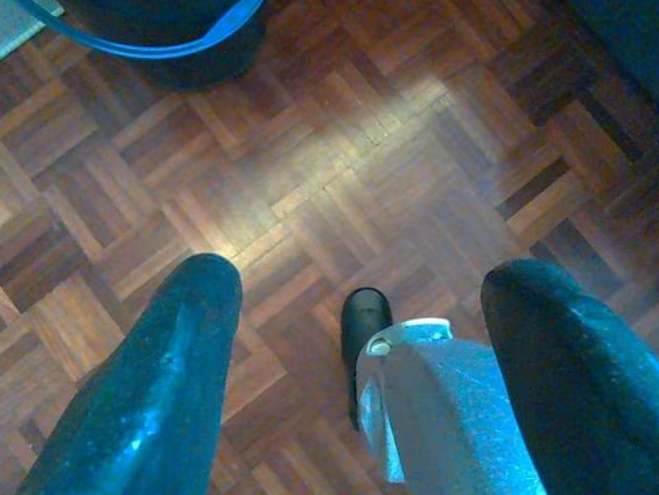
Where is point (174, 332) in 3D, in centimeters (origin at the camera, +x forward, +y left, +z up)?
(6.6, 2.2, -1.2)

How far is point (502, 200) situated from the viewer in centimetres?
65.9

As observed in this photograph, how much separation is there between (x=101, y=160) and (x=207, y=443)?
2.273 feet

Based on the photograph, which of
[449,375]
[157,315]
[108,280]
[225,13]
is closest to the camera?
[157,315]

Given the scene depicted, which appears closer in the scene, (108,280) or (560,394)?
(560,394)

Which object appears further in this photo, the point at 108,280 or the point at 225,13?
the point at 108,280

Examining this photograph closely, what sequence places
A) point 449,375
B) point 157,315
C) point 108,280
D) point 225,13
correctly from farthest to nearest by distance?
point 108,280 → point 225,13 → point 449,375 → point 157,315

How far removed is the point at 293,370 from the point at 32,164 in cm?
48.1

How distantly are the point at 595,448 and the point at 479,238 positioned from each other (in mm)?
617

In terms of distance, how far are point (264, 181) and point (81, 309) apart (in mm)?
315

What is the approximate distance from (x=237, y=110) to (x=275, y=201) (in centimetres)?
14.6

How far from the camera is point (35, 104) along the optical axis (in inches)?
26.65

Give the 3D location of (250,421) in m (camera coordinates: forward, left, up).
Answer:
(0.630, 0.110, -0.240)

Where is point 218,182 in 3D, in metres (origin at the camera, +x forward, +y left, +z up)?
(0.663, 0.160, 0.092)

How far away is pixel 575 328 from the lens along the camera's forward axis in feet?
0.228

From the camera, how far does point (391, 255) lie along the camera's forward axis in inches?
25.61

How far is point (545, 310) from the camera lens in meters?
0.077

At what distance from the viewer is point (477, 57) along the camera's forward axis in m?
0.681

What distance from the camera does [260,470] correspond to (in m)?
0.625

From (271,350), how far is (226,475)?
0.182 metres

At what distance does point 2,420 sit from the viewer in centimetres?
62.9

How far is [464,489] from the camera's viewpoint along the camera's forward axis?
133 millimetres
